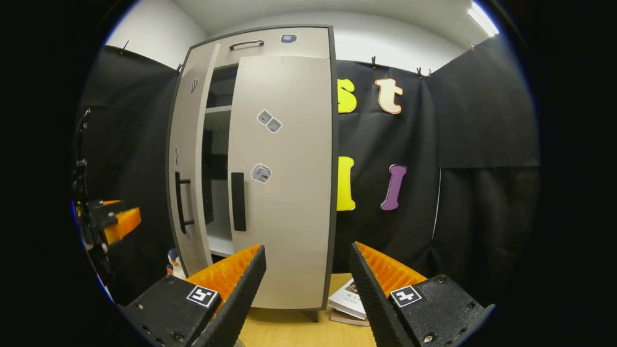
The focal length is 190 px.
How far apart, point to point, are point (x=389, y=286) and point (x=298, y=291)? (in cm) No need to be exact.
44cm.
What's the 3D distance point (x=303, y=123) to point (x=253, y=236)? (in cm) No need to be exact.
31cm.
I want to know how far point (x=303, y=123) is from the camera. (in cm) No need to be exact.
40cm.
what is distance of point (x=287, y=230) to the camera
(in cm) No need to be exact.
40cm.
